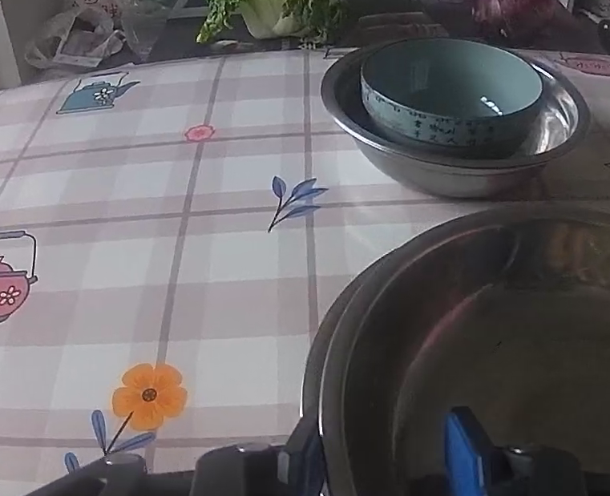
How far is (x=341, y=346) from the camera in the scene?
0.158 metres

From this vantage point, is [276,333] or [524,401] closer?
[524,401]

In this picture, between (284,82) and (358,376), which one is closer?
(358,376)

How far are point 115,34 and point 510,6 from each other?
1384 mm

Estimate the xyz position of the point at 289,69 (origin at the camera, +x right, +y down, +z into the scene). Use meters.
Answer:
(-0.015, -0.148, 0.483)

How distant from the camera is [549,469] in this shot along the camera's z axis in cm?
8.7

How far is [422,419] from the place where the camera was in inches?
6.49

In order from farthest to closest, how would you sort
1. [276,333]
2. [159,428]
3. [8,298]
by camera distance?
[8,298]
[276,333]
[159,428]

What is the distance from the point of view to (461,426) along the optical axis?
0.393 feet

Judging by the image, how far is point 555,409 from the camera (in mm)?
174

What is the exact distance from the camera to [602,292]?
0.199 meters

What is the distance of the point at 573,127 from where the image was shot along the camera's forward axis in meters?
0.334

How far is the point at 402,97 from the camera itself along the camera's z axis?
0.367 metres

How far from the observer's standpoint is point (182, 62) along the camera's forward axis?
509 mm

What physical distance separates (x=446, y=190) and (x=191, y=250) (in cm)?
14.8

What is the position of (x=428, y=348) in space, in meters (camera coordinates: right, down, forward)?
(0.038, 0.031, 0.182)

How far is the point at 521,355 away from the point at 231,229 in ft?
0.645

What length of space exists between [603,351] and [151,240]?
24.7 centimetres

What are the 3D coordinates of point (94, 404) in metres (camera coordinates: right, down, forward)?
(-0.099, 0.070, 0.260)

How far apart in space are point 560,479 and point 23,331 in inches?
11.22

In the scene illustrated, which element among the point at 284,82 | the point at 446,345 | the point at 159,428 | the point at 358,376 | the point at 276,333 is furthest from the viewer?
the point at 284,82

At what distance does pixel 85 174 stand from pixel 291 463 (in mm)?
337
